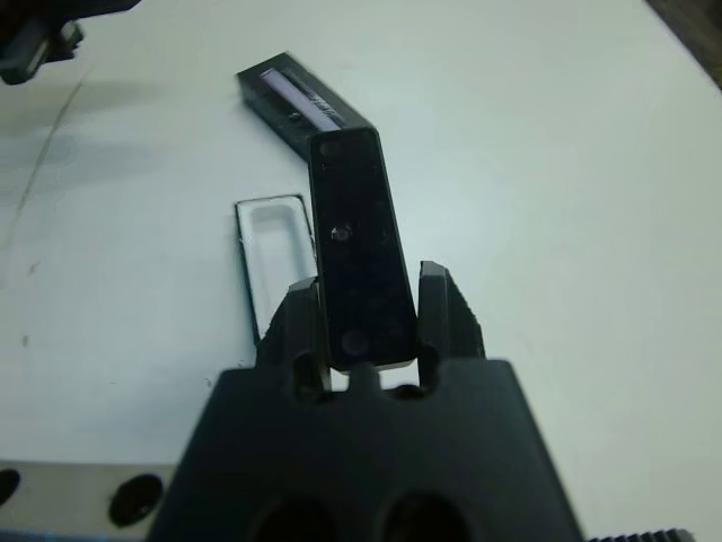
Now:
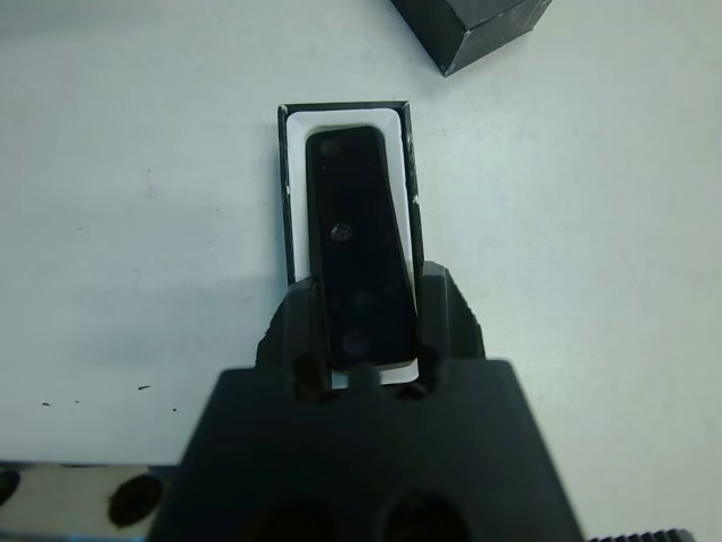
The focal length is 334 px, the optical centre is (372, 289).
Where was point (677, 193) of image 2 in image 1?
[474, 216]
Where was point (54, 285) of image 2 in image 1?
[106, 315]
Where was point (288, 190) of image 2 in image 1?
[244, 240]
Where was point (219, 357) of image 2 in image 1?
[210, 343]
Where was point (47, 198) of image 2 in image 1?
[102, 268]
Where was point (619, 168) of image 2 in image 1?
[436, 209]
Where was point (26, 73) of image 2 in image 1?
[86, 204]
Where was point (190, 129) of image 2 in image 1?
[187, 222]
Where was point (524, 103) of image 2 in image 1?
hidden
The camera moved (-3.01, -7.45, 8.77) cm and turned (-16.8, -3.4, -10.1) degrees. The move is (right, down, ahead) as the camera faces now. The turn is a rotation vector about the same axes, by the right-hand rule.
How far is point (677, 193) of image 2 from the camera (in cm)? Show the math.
In image 1: (474, 216)
Lens distortion: small
Without the rotation = (474, 216) rotated by (16.8, 3.4, 10.1) degrees = (531, 125)
Parallax in x = 531 - 677 = -146 px
Pixels from centre = 531 - 372 = 159 px
Depth = (focal length * move right - pixels from centre * move ahead) / parallax = (334 * (-3.01) - 159 * 8.77) / (-146) = (-1005.34 - 1394.43) / (-146) = -2399.77 / (-146) = 16.4 cm
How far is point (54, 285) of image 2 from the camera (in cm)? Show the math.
In image 1: (106, 315)
Lens distortion: small
Without the rotation = (106, 315) rotated by (16.8, 3.4, 10.1) degrees = (135, 172)
Parallax in y = 172 - 285 = -113 px
Pixels from centre = 172 - 289 = -117 px
Depth = (focal length * move down - pixels from centre * move ahead) / parallax = (334 * (-7.45) - (-117) * 8.77) / (-113) = (-2488.3 - (-1026.09)) / (-113) = -1462.21 / (-113) = 12.9 cm
